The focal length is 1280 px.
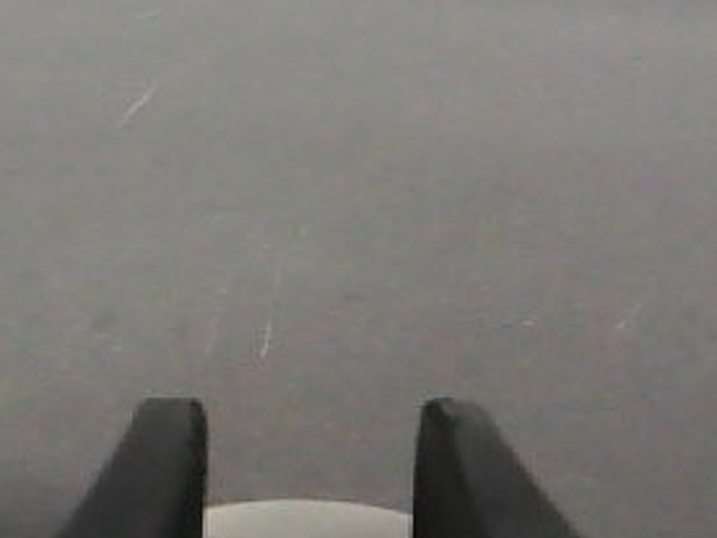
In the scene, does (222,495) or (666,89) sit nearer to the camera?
(222,495)

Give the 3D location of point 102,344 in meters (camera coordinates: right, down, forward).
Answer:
(-0.062, 0.018, 0.314)

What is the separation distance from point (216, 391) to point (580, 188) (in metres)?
0.138

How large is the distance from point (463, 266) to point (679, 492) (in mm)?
91

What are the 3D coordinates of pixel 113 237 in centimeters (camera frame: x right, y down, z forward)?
(-6.7, -0.9, 35.4)

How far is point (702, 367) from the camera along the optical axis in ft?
1.028

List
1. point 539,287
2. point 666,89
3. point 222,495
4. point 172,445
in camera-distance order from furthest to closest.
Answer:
point 666,89 > point 539,287 > point 222,495 > point 172,445

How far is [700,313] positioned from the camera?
1.090 ft

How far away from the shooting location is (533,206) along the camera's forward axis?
1.224 feet

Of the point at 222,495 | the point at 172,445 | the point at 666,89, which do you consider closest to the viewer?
the point at 172,445

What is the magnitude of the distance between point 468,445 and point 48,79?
14.27 inches

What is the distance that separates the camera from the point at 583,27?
18.92 inches

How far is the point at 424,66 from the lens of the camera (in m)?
0.451

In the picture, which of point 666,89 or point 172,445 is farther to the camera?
point 666,89

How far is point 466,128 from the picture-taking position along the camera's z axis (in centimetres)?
41.2

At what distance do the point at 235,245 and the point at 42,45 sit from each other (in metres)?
0.157

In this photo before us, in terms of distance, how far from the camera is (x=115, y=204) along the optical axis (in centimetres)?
36.9

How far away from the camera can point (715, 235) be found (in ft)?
1.189

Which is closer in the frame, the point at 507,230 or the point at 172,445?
the point at 172,445

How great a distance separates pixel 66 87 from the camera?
43.4cm

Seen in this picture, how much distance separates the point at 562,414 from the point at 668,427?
2.3cm

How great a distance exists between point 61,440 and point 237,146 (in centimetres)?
14.1

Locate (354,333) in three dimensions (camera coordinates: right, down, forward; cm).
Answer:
(-0.1, 1.6, 31.9)
